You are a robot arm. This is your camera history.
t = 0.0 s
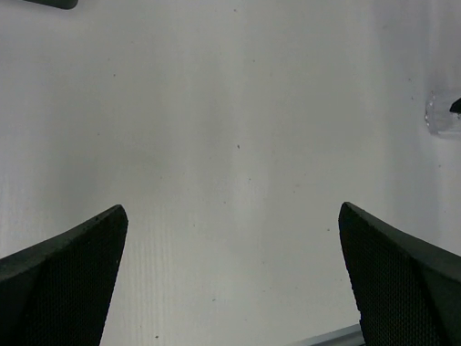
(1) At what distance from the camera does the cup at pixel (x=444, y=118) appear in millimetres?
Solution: 502
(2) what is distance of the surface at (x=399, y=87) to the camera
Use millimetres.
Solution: 477
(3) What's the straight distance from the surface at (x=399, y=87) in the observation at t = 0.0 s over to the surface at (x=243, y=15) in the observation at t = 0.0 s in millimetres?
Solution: 249
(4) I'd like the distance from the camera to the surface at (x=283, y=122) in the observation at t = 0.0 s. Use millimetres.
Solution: 381
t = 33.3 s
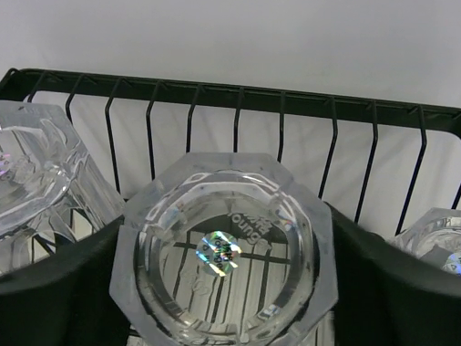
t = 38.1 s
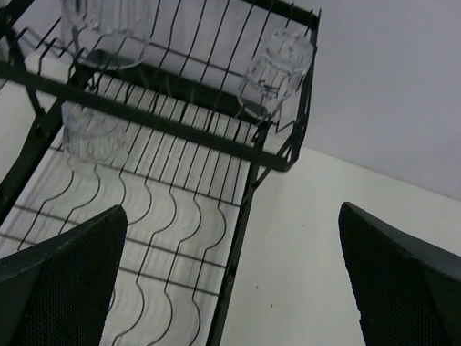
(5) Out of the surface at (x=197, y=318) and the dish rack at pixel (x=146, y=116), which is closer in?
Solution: dish rack at pixel (x=146, y=116)
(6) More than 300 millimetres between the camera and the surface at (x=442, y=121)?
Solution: yes
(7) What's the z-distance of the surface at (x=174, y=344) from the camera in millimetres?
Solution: 426
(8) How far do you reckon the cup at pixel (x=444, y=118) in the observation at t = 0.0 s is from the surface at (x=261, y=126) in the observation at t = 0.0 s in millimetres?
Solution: 306
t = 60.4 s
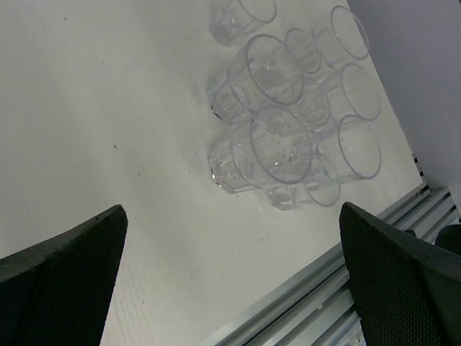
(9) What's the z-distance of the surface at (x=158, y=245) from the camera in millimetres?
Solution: 347
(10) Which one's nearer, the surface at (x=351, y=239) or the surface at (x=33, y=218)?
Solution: surface at (x=351, y=239)
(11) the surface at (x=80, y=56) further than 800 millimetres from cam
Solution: no
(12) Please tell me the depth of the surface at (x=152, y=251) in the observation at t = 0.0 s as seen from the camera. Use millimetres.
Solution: 309
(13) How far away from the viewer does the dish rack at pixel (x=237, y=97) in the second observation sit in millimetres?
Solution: 195
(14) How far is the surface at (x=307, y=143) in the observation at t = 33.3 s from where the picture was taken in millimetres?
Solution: 255
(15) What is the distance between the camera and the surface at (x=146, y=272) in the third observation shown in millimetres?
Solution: 456
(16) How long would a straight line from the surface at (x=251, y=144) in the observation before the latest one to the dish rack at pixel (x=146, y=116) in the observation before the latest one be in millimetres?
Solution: 308
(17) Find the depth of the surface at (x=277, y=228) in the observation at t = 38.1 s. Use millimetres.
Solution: 528
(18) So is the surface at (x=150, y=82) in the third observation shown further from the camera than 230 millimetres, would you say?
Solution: yes
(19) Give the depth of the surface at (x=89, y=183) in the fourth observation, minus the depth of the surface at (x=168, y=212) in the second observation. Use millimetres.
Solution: 212
